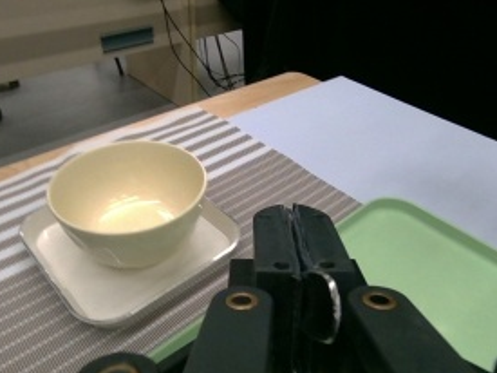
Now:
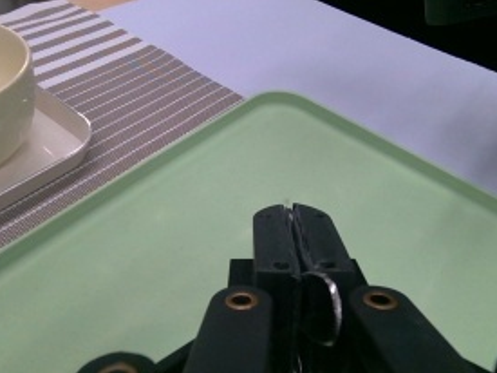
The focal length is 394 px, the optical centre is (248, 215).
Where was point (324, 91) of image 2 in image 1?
[428, 196]
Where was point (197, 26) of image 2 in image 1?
[309, 131]
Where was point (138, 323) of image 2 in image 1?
out of view
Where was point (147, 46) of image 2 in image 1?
[269, 150]
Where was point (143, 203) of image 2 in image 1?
hidden
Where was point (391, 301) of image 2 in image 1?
on the gripper
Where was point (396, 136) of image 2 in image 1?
out of view
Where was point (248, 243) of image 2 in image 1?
hidden
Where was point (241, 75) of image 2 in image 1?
[351, 178]
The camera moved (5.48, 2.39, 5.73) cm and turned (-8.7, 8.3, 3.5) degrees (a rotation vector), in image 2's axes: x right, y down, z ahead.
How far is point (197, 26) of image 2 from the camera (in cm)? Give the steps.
Same point in image 1: (309, 131)
Lens distortion: small
Without the rotation = (309, 131) rotated by (8.7, -8.3, -3.5) degrees = (246, 65)
Disparity in x = 246 − 197 = 49 px
Pixels from centre = 246 − 248 = -2 px
Depth = (focal length × move right − pixels from centre × move ahead) ÷ disparity = (394 × 5.48 − (-2) × 5.73) ÷ 49 = (2159.12 − (-11.46)) ÷ 49 = 2170.58 ÷ 49 = 44.3 cm
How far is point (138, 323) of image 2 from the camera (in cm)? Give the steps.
Same point in image 1: out of view, so can't triangulate
Estimated depth ≈ 21.0 cm
